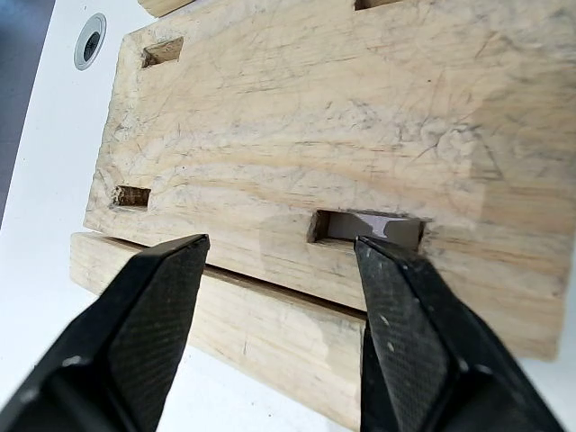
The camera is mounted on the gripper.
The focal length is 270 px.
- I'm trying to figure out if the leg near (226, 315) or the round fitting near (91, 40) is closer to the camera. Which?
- The leg
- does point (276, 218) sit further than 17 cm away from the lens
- No
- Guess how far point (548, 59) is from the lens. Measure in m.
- 0.081 m
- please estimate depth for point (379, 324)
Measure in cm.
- 7.5 cm
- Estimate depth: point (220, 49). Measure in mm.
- 144 mm
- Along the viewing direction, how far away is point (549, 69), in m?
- 0.080 m
